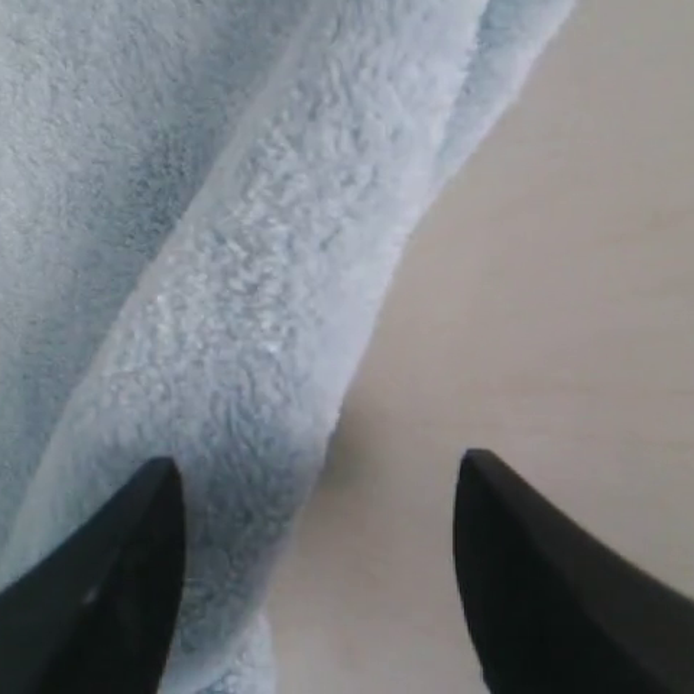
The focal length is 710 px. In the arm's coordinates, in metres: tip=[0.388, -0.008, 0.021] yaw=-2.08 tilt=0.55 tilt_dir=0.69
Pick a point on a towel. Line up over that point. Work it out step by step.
Towel: pixel (138, 210)
Going straight down, the gripper lands at: (374, 462)
Error right in the picture ≈ -0.059 m
Error up in the picture ≈ 0.047 m
Picture right, in the arm's axes = (cos(yaw), sin(yaw)) = (cos(-2.08), sin(-2.08)) = (-0.487, -0.873)
Picture up, in the arm's axes = (-sin(yaw), cos(yaw)) = (0.873, -0.487)
Move = error right * picture right + error up * picture up = -0.059 * (-0.487, -0.873) + 0.047 * (0.873, -0.487) = (0.070, 0.029) m
Goal = tip + move = (0.388, -0.008) + (0.070, 0.029) = (0.458, 0.021) m
Distance to move = sqrt(0.070^2 + 0.029^2) = 0.076 m
Lined up before moving (within 0.02 m)? 0.076 >= 0.02, so no
